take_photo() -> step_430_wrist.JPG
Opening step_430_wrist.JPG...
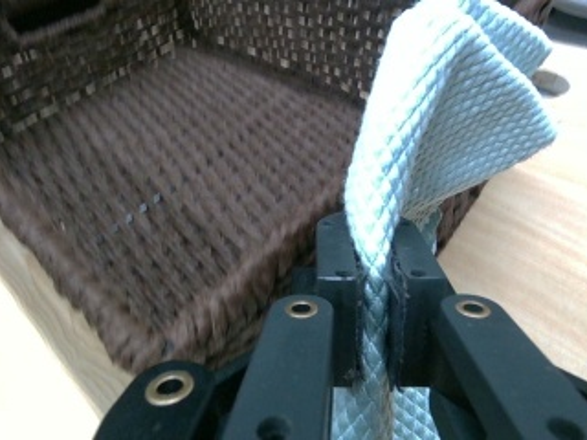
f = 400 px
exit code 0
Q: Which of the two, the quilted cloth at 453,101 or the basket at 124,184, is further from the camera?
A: the basket
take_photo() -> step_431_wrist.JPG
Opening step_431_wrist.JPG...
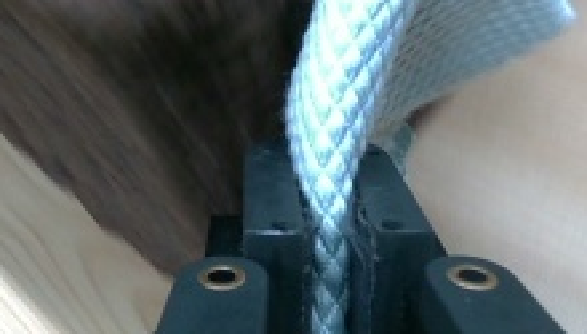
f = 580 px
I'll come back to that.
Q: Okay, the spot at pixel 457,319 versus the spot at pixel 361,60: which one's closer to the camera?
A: the spot at pixel 457,319
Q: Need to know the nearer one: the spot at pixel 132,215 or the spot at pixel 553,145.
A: the spot at pixel 132,215
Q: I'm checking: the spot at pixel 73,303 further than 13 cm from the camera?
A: yes
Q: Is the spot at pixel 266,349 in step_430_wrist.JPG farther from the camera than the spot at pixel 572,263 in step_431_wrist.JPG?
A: no
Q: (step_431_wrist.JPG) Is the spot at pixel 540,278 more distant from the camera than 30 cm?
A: no
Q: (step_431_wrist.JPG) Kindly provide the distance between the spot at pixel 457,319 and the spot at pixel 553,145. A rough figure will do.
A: approx. 18 cm
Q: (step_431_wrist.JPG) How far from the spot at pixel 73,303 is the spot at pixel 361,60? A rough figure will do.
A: approx. 16 cm
